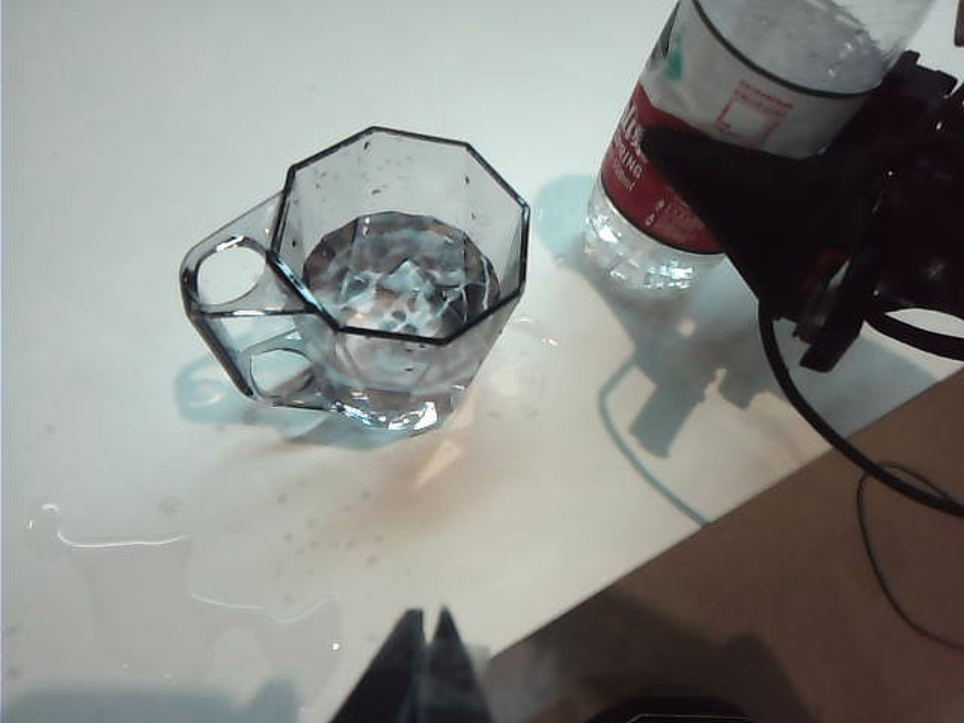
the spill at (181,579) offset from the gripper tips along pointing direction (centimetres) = 11.7
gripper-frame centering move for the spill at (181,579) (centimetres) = left 10.7 / down 11.2
